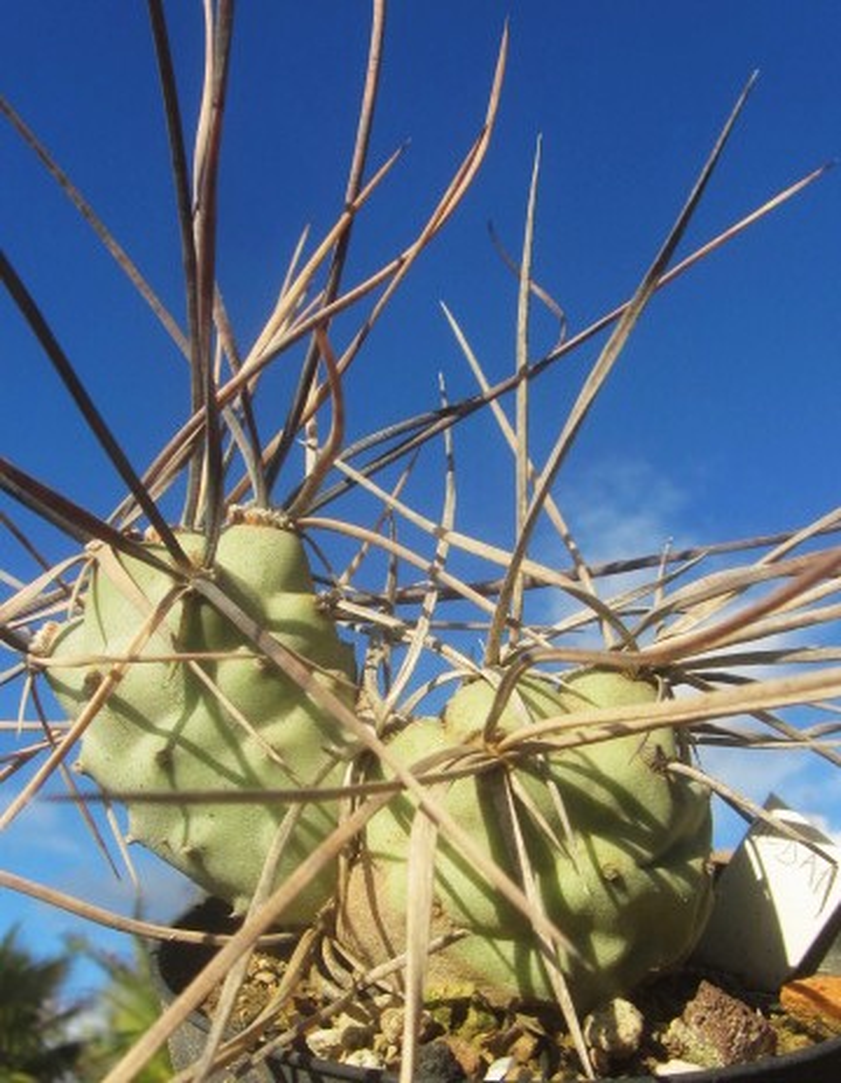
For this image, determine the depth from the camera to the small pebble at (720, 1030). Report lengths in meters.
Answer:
About 0.230 meters
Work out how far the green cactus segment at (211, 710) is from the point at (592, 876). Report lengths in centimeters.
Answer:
About 5.0 centimeters
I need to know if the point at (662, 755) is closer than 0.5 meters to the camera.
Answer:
Yep
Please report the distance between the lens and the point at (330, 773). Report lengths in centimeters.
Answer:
About 23.6 centimeters
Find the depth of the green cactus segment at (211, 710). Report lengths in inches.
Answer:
About 9.1 inches
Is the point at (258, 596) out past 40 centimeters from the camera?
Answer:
Nope
